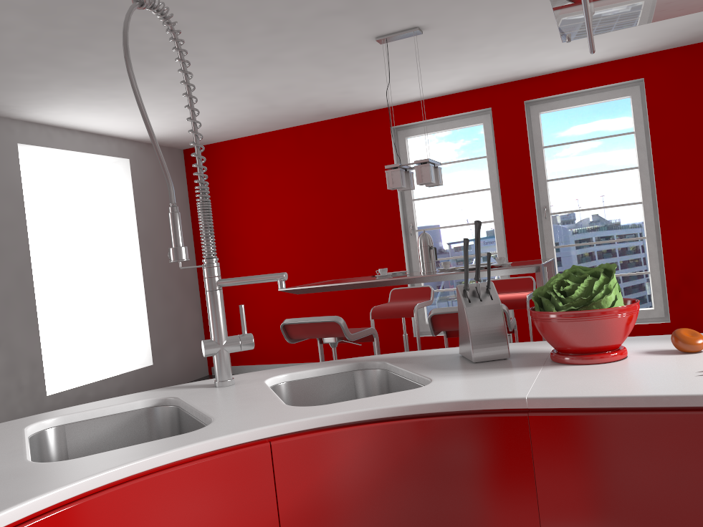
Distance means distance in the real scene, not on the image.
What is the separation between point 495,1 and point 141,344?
4693 millimetres

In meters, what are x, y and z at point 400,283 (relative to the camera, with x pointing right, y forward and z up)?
(0.31, 3.97, -0.13)

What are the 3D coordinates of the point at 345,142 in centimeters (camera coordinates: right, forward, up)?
(-7, 650, 123)

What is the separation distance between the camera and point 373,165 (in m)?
6.39

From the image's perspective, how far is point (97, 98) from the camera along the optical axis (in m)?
4.92

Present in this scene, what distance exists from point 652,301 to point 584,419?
199 inches

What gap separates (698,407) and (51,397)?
17.5 ft

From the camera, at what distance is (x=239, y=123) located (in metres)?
6.29

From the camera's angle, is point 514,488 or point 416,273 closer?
point 514,488

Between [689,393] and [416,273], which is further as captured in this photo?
[416,273]

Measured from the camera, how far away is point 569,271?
1.44 meters

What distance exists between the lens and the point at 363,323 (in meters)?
6.52

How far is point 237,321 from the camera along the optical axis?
7.11m

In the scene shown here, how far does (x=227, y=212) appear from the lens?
7.09 m

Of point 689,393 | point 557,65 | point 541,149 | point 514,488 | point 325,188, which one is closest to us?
point 689,393

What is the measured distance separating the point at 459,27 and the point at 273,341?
397 centimetres

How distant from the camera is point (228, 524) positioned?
42.1 inches

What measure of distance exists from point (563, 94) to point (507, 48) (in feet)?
3.74

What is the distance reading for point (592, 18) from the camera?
1.41m

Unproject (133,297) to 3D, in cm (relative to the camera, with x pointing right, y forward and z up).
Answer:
(-223, 652, -35)

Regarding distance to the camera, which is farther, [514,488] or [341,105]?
[341,105]

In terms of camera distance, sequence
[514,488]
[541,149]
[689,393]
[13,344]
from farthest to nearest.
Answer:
[541,149], [13,344], [514,488], [689,393]

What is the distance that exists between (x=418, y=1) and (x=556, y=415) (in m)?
3.18
